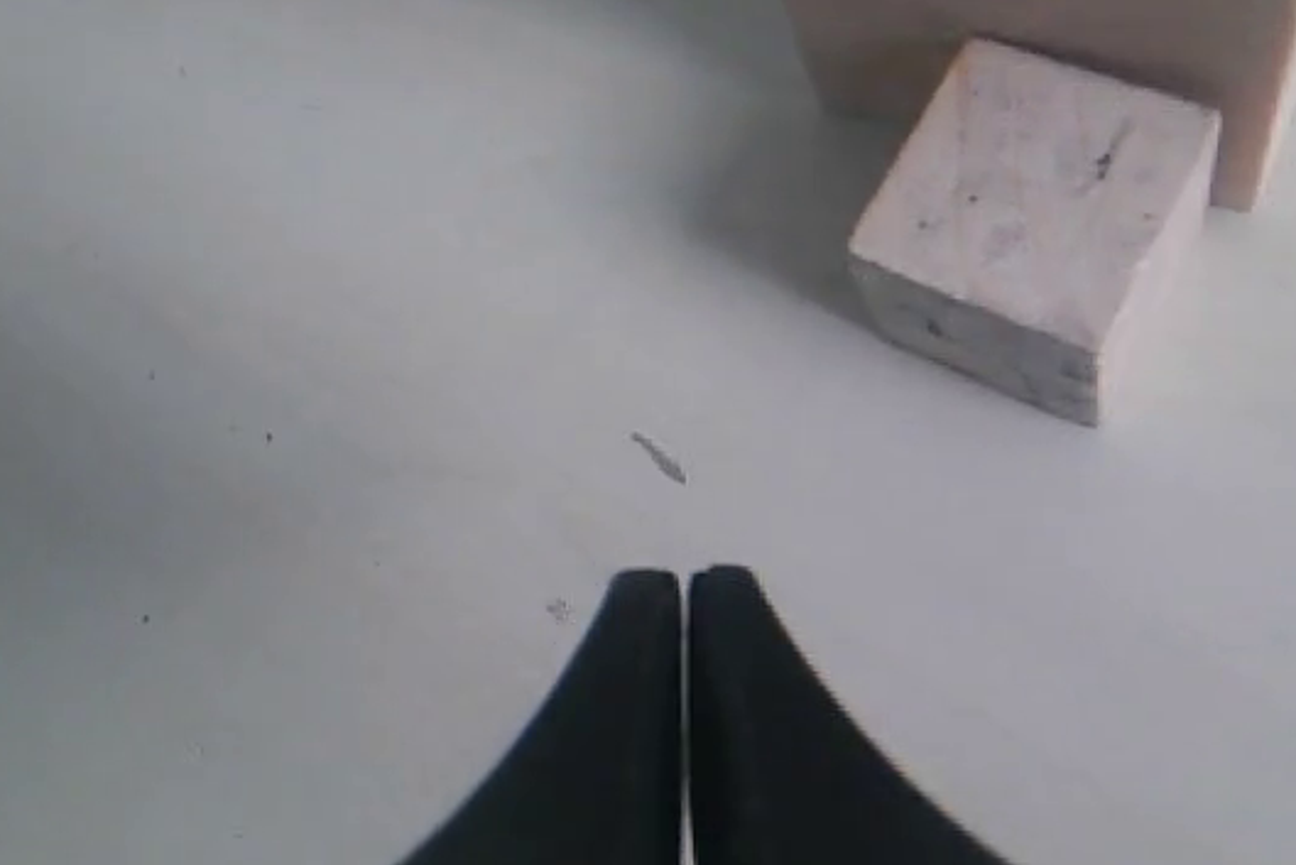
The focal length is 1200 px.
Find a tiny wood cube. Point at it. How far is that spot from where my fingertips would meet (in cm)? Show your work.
Where the fingertips would meet: at (684, 659), depth ~ 12.0 cm
Tiny wood cube: at (1030, 224), depth ~ 17.1 cm
Forward = object depth - fingertip depth = 17.1 - 12.0 = 5.1 cm
Right of the fingertips ~ 4.9 cm
Down from the fingertips ~ -4.7 cm
Straight-line distance = sqrt(forward**2 + right**2 + down**2) = sqrt(5.1**2 + 4.9**2 + (-4.7)**2) = 8.5 cm
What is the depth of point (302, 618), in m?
0.234
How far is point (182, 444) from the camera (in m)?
0.259
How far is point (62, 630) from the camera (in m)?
0.252
